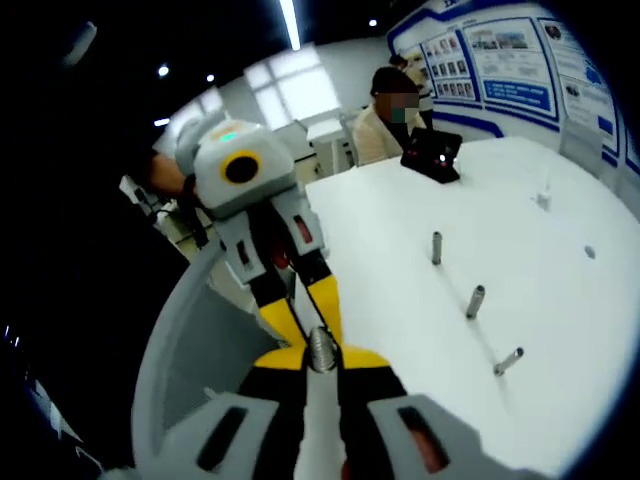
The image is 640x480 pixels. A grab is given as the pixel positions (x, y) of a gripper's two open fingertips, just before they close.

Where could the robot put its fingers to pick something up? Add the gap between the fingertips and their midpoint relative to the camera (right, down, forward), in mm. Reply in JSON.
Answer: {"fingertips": [[423, 249], [450, 250]], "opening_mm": 42, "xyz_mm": [172, 2, 286]}

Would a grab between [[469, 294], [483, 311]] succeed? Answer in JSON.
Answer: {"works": true}

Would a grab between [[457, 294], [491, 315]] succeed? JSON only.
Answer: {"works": true}

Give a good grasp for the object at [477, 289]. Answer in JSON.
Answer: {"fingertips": [[462, 298], [487, 309]]}

